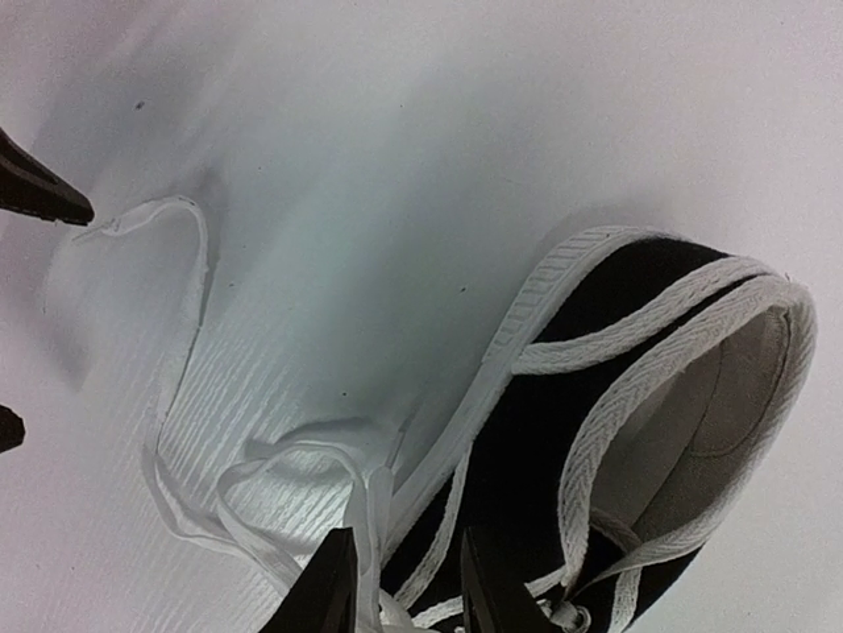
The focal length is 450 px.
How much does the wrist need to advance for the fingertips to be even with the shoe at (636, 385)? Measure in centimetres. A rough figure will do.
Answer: 1 centimetre ahead.
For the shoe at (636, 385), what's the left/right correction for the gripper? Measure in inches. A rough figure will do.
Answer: My estimate is 2 inches to the right.
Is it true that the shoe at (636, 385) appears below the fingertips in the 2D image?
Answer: No.
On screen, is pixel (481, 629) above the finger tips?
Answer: No.
